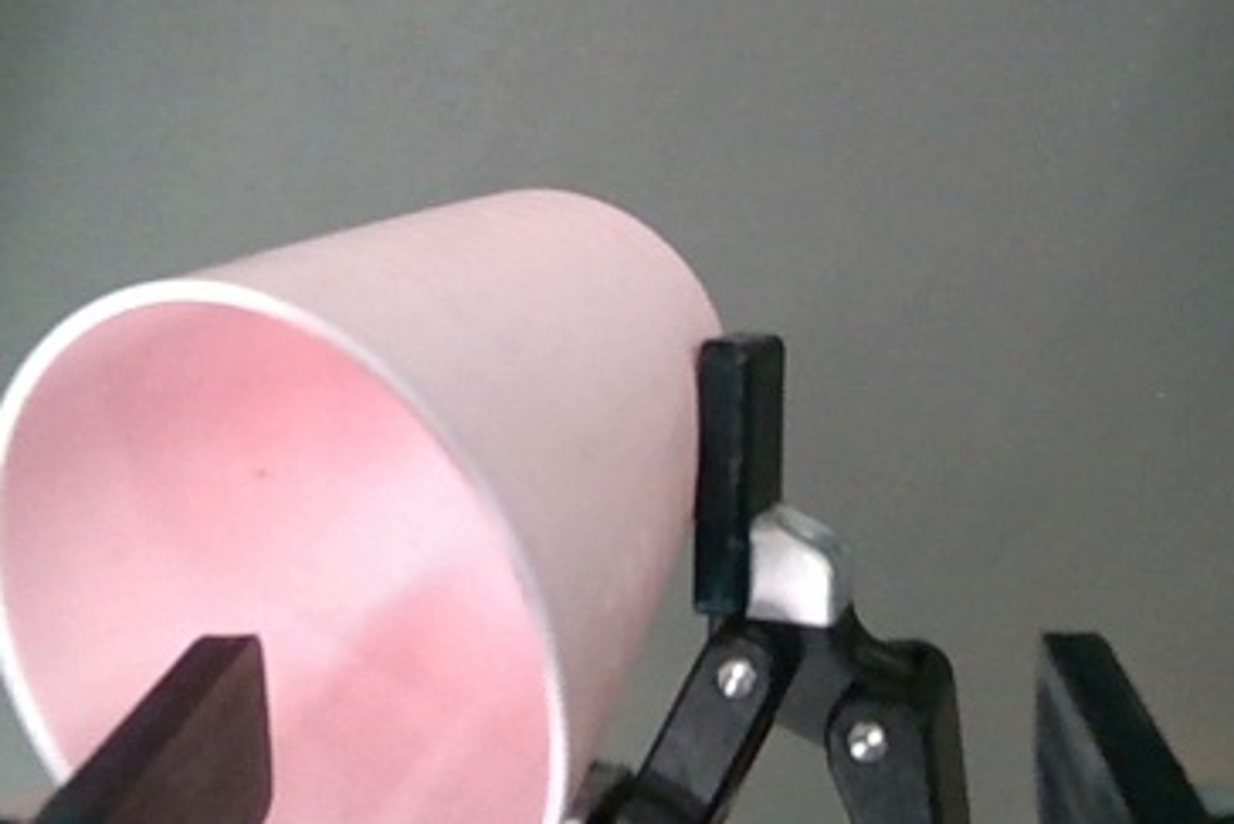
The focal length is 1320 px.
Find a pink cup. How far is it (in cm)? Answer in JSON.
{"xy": [391, 449], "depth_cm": 22.1}
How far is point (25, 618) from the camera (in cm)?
17.8
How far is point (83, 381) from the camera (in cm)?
18.1
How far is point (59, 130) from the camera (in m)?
0.614
